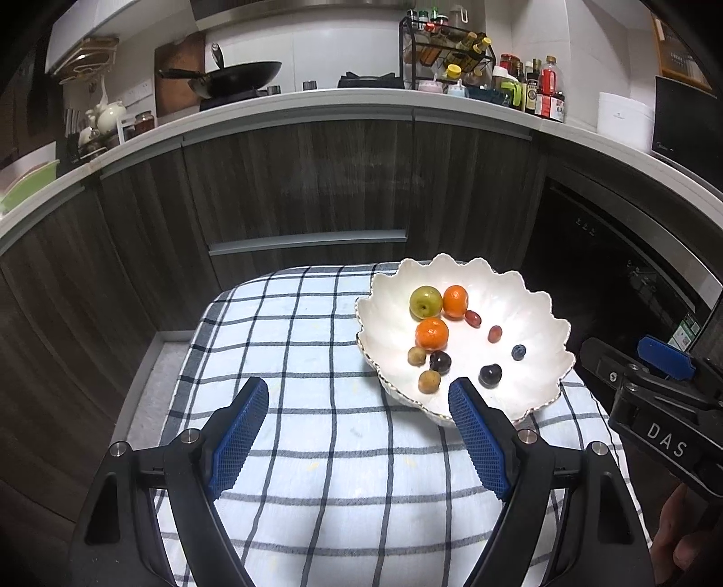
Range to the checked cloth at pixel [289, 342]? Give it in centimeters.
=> roughly 37.3 centimeters
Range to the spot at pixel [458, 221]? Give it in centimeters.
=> roughly 73.0 centimeters
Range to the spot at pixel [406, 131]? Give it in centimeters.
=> roughly 56.1 centimeters
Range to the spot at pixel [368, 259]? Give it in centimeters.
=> roughly 80.0 centimeters
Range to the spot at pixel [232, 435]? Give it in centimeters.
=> roughly 7.2 centimeters
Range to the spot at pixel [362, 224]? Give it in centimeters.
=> roughly 72.6 centimeters
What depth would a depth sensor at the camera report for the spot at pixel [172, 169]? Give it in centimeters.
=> roughly 54.9 centimeters
